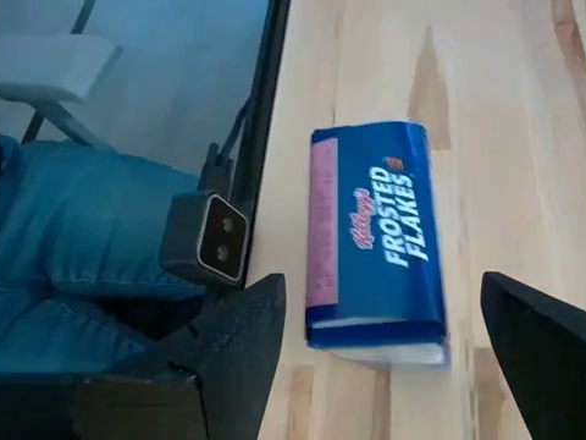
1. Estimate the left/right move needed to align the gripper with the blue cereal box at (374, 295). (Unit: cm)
0.4 left
